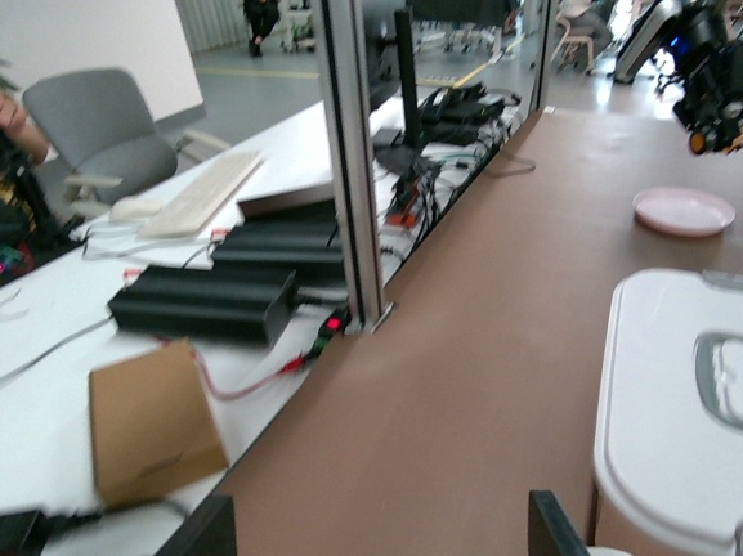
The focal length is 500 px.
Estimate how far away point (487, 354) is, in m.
0.678
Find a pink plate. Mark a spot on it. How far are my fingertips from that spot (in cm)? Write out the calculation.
Where the fingertips would meet: pixel (384, 503), depth: about 16.4 cm
Pink plate: pixel (684, 211), depth: about 98.1 cm
Forward = object depth - fingertip depth = 98.1 - 16.4 = 81.7 cm
Right of the fingertips: about 54.1 cm
Down from the fingertips: about -26.6 cm
Straight-line distance = sqrt(forward^2 + right^2 + down^2) = sqrt(81.7^2 + 54.1^2 + (-26.6)^2) = 101.5 cm
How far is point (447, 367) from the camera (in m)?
0.659
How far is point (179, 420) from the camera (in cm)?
53.6
